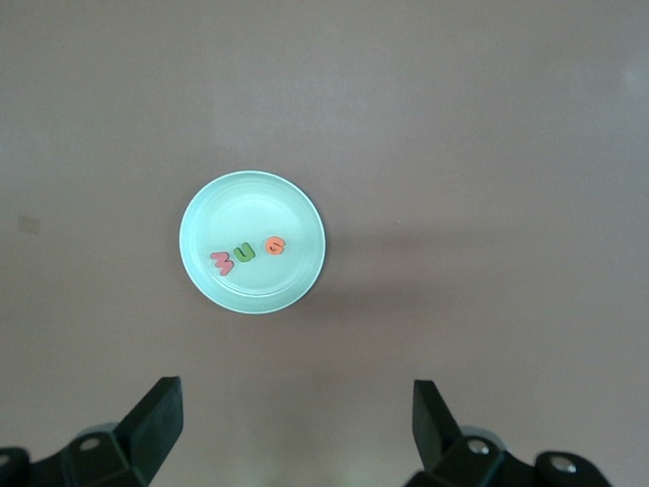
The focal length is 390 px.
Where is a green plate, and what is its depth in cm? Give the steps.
Position in the image: (253, 202)
Opposite edges: (178, 242), (326, 242)
Size in the image = 326 - 178 = 148 px
Real size: about 20.1 cm
Distance from the camera = focal length * real size / size in the image = 390 * 20.1 / 148 = 53.0 cm
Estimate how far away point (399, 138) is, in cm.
52.9
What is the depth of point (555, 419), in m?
0.604
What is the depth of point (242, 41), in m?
0.507
